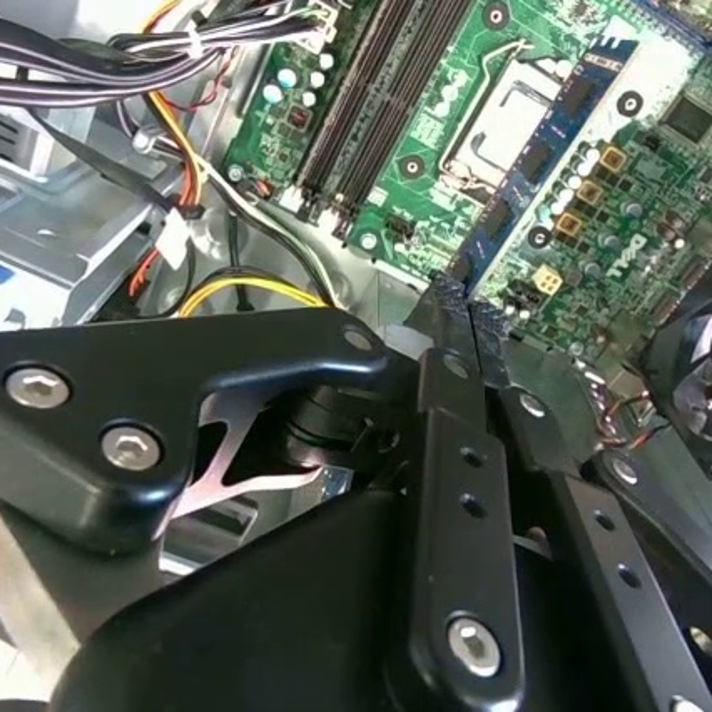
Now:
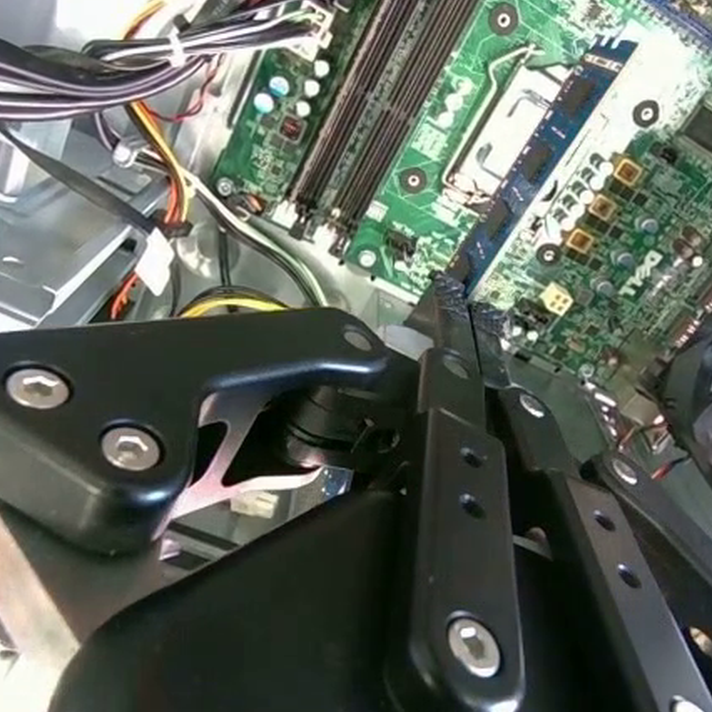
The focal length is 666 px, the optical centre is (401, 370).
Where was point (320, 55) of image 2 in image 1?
[325, 49]
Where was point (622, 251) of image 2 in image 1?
[609, 234]
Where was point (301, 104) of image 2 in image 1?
[307, 95]
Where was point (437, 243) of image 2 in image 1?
[434, 226]
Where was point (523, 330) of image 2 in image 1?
[516, 309]
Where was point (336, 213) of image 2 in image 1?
[340, 197]
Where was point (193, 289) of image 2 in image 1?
[205, 269]
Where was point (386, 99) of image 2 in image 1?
[387, 90]
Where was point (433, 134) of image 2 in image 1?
[431, 123]
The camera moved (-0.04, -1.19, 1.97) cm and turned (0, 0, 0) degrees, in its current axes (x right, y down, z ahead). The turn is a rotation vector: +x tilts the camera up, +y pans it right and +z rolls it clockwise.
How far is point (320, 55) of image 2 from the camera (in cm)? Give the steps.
In image 1: (325, 49)
Lens distortion: small
Corrected for the turn = (325, 49) rotated by (0, 0, 0) degrees = (325, 49)
Shift in y = 49 - 55 = -6 px, too small to triangulate
Estimated depth ≈ 26.6 cm
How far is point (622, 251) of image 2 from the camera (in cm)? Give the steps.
In image 1: (609, 234)
Lens distortion: small
Corrected for the turn = (609, 234) rotated by (0, 0, 0) degrees = (609, 234)
Shift in y = 234 - 251 = -17 px
Pixels from centre = 234 - 370 = -136 px
Depth = (focal length · move down - pixels from centre · move ahead) / shift = (666 · (-1.19) - (-136) · 1.97) / (-17) = (-792.54 - (-267.92)) / (-17) = -524.62 / (-17) = 30.9 cm
